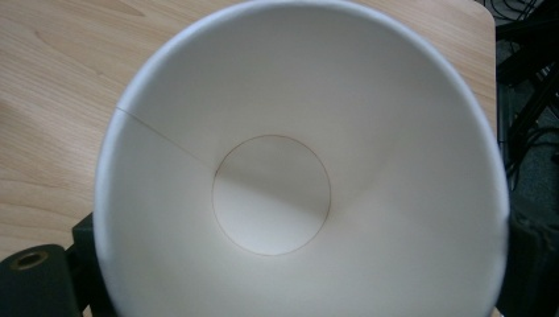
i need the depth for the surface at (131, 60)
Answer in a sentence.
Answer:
The surface at (131, 60) sits about 8.4 inches away.
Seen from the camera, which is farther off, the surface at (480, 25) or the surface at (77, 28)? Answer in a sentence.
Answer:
That's the surface at (480, 25).
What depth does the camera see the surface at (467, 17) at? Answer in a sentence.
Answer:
The camera is 11.8 inches from the surface at (467, 17).
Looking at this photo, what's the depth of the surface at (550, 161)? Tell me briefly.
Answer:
39.6 inches, roughly.
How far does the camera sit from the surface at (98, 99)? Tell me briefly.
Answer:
7.7 inches from the camera.
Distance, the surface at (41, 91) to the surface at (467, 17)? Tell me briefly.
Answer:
~15.3 inches
